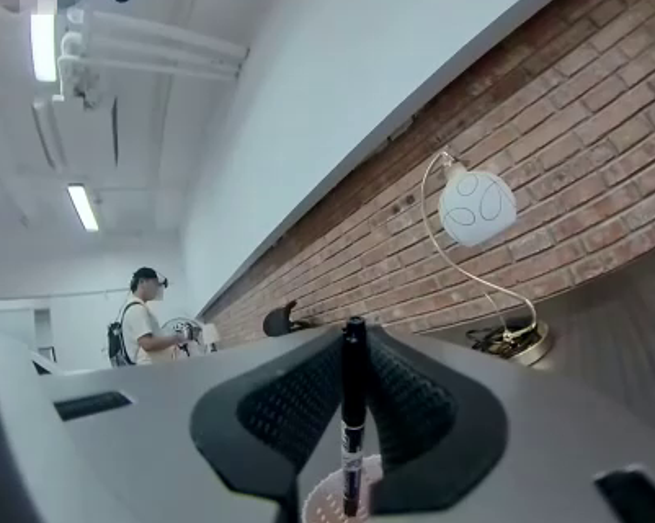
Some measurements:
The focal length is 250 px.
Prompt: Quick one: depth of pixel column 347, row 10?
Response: Looks like 67.7 cm.

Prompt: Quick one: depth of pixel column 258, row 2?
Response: Looks like 126.6 cm.

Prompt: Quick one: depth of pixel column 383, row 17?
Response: Looks like 56.7 cm.

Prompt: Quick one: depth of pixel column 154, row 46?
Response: Looks like 120.0 cm.

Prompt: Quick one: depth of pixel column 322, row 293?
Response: Looks like 129.0 cm.

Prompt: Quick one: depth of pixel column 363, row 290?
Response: Looks like 105.4 cm.

